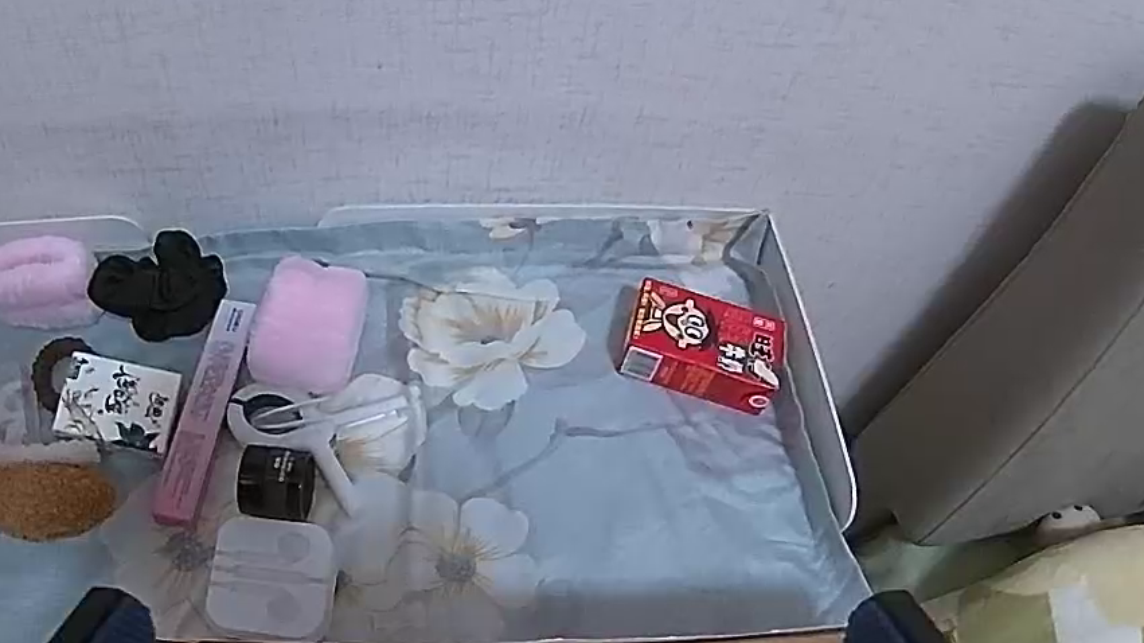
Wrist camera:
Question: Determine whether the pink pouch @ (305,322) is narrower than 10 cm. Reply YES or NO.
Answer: YES

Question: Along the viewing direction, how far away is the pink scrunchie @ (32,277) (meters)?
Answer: 0.411 m

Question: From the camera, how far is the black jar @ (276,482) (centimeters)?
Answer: 38.2 cm

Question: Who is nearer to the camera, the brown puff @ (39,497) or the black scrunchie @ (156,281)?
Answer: The brown puff

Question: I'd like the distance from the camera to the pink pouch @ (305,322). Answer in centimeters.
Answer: 43.9 cm

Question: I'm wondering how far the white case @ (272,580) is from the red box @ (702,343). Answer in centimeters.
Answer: 24.5 cm

